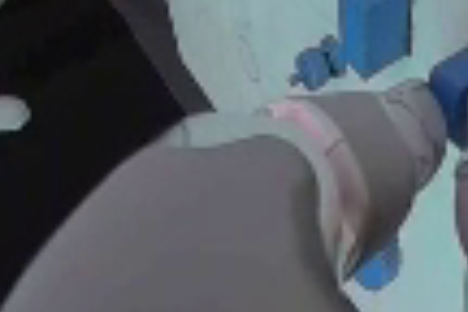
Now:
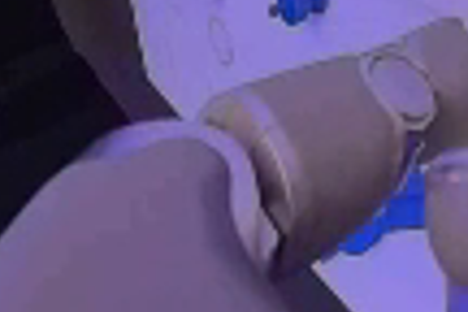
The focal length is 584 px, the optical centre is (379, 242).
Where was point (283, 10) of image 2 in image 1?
[302, 79]
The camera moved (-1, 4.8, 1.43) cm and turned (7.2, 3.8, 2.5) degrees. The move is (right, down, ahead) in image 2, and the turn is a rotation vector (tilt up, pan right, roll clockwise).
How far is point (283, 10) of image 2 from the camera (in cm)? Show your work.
Same point in image 1: (302, 79)
Lens distortion: too large to triangulate
Depth ≈ 20.7 cm
